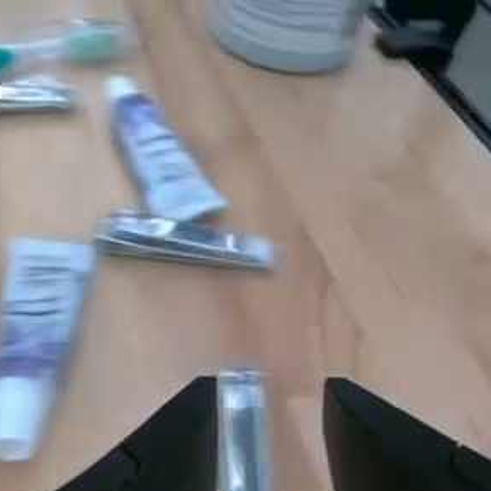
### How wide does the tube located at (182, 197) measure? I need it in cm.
Roughly 2.8 cm

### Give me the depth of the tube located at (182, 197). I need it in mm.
Roughly 265 mm

